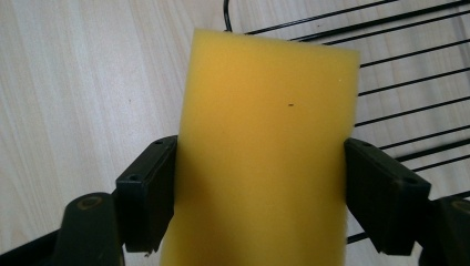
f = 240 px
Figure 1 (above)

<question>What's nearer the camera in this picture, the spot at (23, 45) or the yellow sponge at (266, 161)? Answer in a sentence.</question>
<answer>Looking at the spot at (23, 45) and the yellow sponge at (266, 161), the camera sits closer to the yellow sponge at (266, 161).</answer>
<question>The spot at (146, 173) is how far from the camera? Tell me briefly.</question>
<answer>The spot at (146, 173) sits 0.062 m from the camera.</answer>
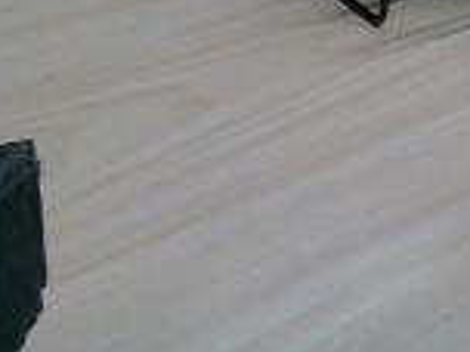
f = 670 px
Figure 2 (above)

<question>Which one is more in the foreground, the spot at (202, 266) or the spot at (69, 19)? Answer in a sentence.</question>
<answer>Weighing the spot at (202, 266) against the spot at (69, 19) for camera distance, the nearer is the spot at (202, 266).</answer>
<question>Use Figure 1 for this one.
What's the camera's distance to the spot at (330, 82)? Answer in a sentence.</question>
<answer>The distance between the lens and the spot at (330, 82) is 0.081 m.</answer>
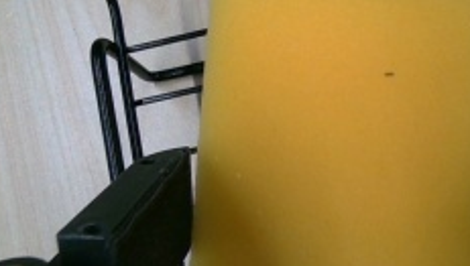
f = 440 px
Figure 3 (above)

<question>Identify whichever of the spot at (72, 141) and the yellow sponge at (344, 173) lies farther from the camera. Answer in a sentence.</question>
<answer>For the spot at (72, 141) versus the yellow sponge at (344, 173), the deeper object is the spot at (72, 141).</answer>
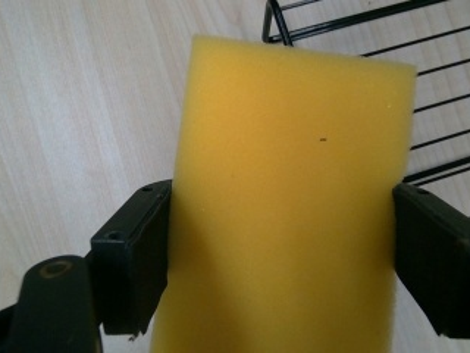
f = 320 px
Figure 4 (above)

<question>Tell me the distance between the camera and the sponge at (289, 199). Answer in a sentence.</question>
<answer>Looking through the camera, the sponge at (289, 199) is about 0.078 m away.</answer>
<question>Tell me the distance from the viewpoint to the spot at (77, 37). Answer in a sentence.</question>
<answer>In this image, the depth of the spot at (77, 37) is roughly 0.193 m.</answer>
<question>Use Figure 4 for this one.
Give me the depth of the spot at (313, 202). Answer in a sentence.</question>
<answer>The camera is separated from the spot at (313, 202) by 0.078 m.</answer>
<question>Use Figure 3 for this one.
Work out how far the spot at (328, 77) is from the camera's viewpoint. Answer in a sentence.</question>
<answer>Along the camera's viewing axis, the spot at (328, 77) is 0.086 m out.</answer>
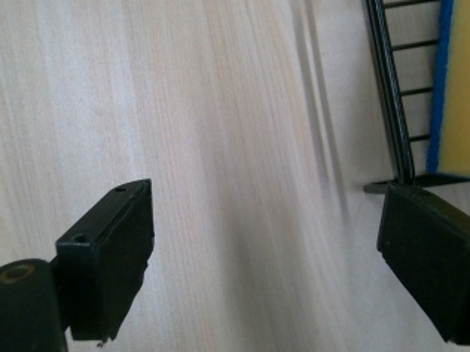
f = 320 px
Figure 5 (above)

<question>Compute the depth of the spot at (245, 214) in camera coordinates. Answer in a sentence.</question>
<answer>From the viewpoint of this photo, the spot at (245, 214) is 0.154 m away.</answer>
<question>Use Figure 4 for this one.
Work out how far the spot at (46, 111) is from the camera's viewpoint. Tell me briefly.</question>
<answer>The spot at (46, 111) is at a depth of 0.188 m.</answer>
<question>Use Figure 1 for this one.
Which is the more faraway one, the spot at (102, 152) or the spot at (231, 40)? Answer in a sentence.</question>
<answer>Seen from the camera, of the spot at (102, 152) and the spot at (231, 40) the further one is the spot at (102, 152).</answer>
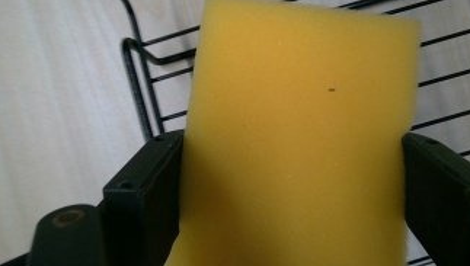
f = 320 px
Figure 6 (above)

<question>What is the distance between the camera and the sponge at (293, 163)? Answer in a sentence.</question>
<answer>In camera coordinates, the sponge at (293, 163) has a depth of 0.077 m.</answer>
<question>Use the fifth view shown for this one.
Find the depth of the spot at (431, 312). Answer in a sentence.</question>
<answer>Measured from the camera, the spot at (431, 312) is 0.072 m away.</answer>
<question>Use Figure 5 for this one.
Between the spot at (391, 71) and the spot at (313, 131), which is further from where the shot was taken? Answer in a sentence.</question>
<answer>Of the spot at (313, 131) and the spot at (391, 71), the one with the larger depth is the spot at (313, 131).</answer>
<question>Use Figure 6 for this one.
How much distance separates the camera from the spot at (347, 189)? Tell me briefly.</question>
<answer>The camera depth at the spot at (347, 189) is 0.077 m.</answer>
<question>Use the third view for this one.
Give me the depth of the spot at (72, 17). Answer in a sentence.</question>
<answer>The distance between the lens and the spot at (72, 17) is 0.187 m.</answer>
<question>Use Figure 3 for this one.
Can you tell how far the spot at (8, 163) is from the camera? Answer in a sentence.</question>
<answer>The distance between the lens and the spot at (8, 163) is 0.184 m.</answer>
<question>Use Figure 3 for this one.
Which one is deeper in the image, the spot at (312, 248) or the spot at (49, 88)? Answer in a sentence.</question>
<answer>Of the spot at (49, 88) and the spot at (312, 248), the one farther from the camera is the spot at (49, 88).</answer>
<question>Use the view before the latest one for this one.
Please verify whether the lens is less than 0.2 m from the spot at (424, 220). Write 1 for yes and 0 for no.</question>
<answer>1</answer>
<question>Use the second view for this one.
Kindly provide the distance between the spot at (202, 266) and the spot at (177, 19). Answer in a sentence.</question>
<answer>A string stretched from the spot at (202, 266) to the spot at (177, 19) would measure 0.140 m.</answer>
